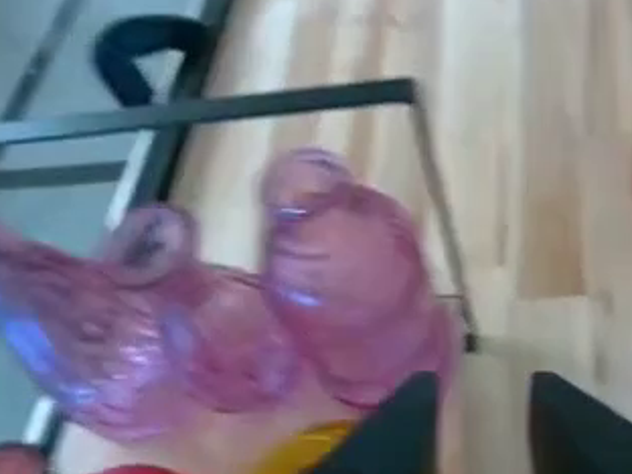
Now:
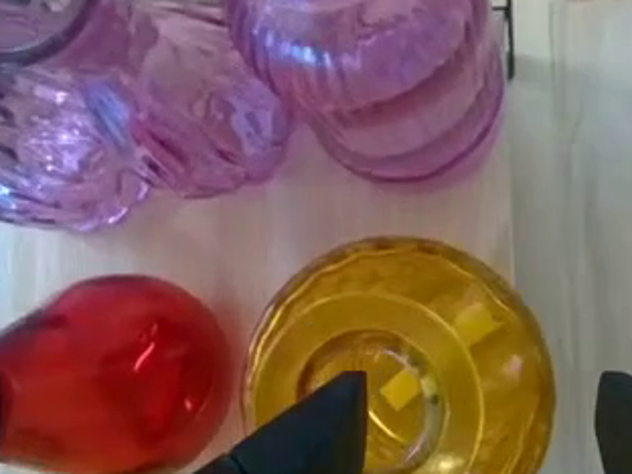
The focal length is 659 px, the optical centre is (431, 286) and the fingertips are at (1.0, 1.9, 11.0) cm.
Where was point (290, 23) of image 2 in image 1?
[299, 279]
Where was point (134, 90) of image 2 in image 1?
[195, 322]
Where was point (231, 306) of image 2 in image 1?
out of view
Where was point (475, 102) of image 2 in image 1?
[423, 344]
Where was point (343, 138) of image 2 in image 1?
[331, 367]
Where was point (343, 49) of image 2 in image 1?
[329, 295]
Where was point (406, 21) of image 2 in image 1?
[369, 279]
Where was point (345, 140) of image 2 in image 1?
[332, 368]
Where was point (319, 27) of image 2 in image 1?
[316, 282]
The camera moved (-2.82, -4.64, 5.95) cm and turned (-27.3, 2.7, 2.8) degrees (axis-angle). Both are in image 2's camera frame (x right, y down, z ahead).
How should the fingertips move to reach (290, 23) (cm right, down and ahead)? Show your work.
Match in image 1: (299, 279)
Lens distortion: small
Corrected for the turn = (299, 279) rotated by (27.3, -2.7, -2.8) degrees = (238, -56)
Parallax in y = -56 − 23 = -79 px
Pixels from centre = -56 − 286 = -342 px
Depth = (focal length × move down − pixels from centre × move ahead) / parallax = (659 × (-4.64) − (-342) × 5.95) / (-79) = (-3057.76 − (-2034.9)) / (-79) = -1022.86 / (-79) = 12.9 cm
Right of the camera = (x − centre x) × depth / focal length = (290 − 431) × 12.9 / 659 = -2.8 cm
Down from the camera = (y − centre y) × depth / focal length = (23 − 286) × 12.9 / 659 = -5.1 cm
Offset = (right, down, depth) − fingertips = (-2.8, -5.1, 12.9) − (1.0, 1.9, 11.0) = (-3.8, -7.0, 1.9) cm
Would closing now pinch that exact spot? no
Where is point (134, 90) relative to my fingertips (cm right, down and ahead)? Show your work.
Match in image 1: (195, 322)
Lens distortion: small
Corrected for the turn = (195, 322) rotated by (27.3, -2.7, -2.8) degrees = (129, 2)
Parallax in y = 2 − 90 = -88 px
Pixels from centre = 2 − 286 = -284 px
Depth = (focal length × move down − pixels from centre × move ahead) / parallax = (659 × (-4.64) − (-284) × 5.95) / (-88) = (-3057.76 − (-1689.8)) / (-88) = -1367.96 / (-88) = 15.5 cm
Right of the camera = (x − centre x) × depth / focal length = (134 − 431) × 15.5 / 659 = -7.0 cm
Down from the camera = (y − centre y) × depth / focal length = (90 − 286) × 15.5 / 659 = -4.6 cm
Offset = (right, down, depth) − fingertips = (-7.0, -4.6, 15.5) − (1.0, 1.9, 11.0) = (-8.0, -6.5, 4.5) cm
Would closing now pinch that exact spot? no
